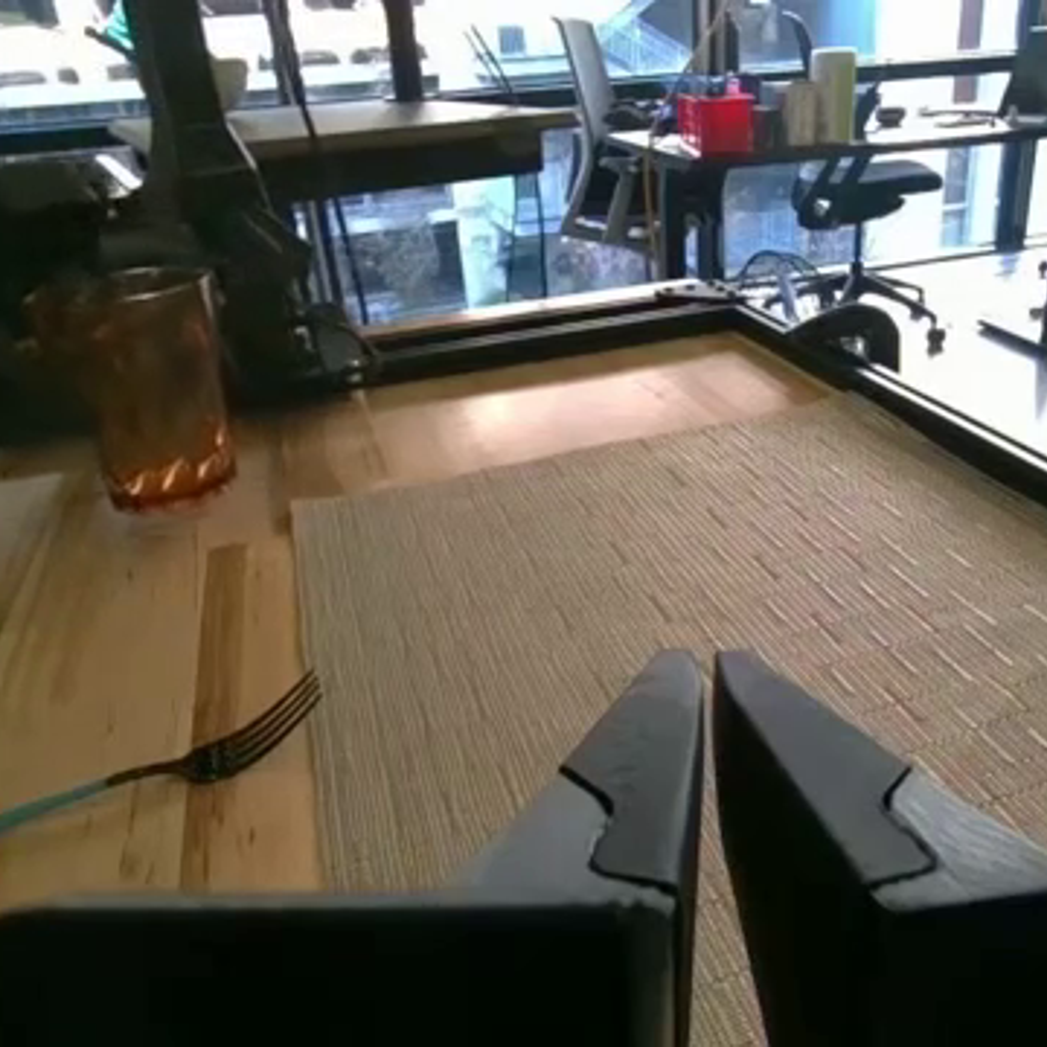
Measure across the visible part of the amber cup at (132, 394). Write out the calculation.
Real span ≈ 12.5 cm
Endpoints: (116, 275), (149, 509)
Span in pixels = sqrt((149 - 116)^2 + (509 - 275)^2) = 236 px
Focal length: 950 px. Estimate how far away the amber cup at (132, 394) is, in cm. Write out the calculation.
Distance from the camera = focal length * real span / span in pixels = 950 * 12.5 / 236 = 50.3 cm
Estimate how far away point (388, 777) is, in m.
0.327
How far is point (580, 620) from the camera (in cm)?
40.8
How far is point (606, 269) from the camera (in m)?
3.009
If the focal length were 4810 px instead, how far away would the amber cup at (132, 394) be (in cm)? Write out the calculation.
Distance from the camera = focal length * real span / span in pixels = 4810 * 12.5 / 236 = 254.8 cm
